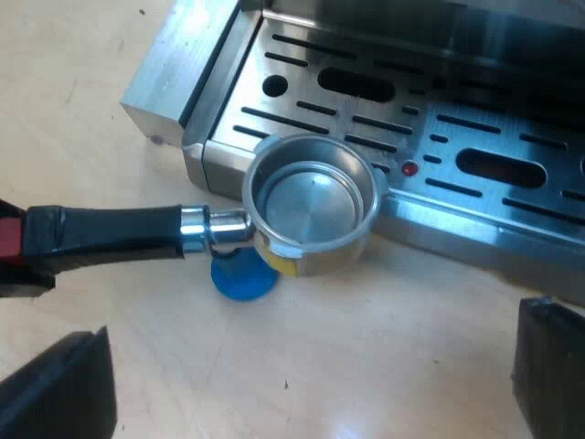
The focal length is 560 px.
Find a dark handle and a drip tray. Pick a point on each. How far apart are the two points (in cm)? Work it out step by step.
Dark handle: at (64, 238), depth ≈ 25.5 cm
Drip tray: at (476, 145), depth ≈ 36.4 cm
Offset across the image ≈ 22.8 cm
Depth offset = 36.4 − 25.5 = 10.9 cm
Straight-line distance = √(offset across the image² + depth offset²) = √(22.8² + 10.9²) = 25.3 cm
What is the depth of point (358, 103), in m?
0.385
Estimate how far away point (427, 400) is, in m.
0.369
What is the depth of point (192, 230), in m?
0.266
